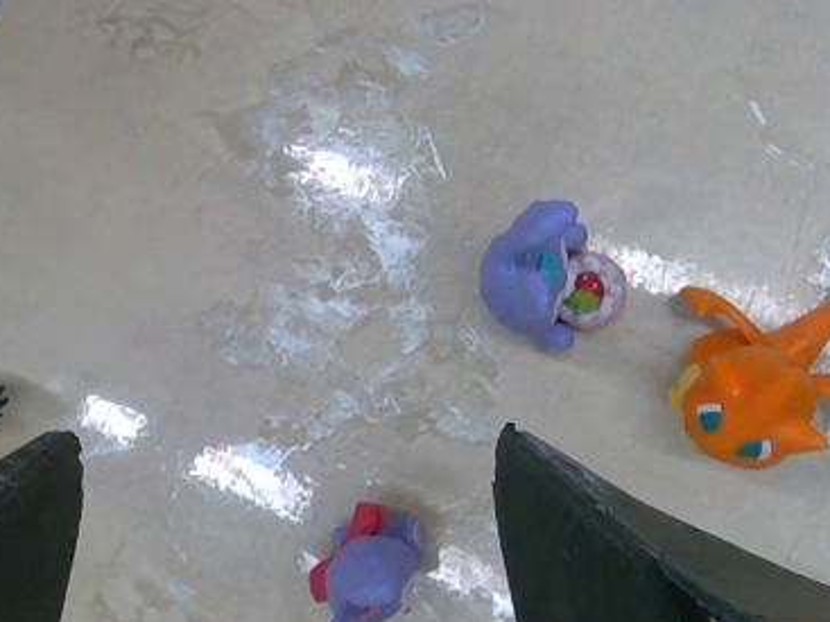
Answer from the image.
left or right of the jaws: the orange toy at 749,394 right
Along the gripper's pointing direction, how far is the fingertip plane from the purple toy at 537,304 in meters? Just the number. 0.090
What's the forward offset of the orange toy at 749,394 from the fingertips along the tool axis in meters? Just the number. 0.070
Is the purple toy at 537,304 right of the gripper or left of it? right
